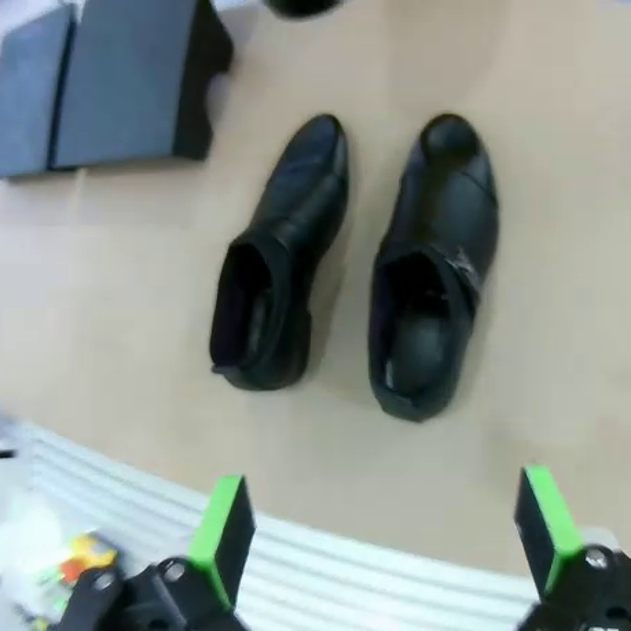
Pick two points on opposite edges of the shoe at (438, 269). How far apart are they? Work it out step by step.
True size ≈ 8.4 cm
Endpoints: (379, 252), (483, 282)
Apparent size = √((483 - 379)² + (282 - 252)²) = 108 px
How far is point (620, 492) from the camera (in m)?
0.380
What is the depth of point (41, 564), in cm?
63.3
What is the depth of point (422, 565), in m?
0.552
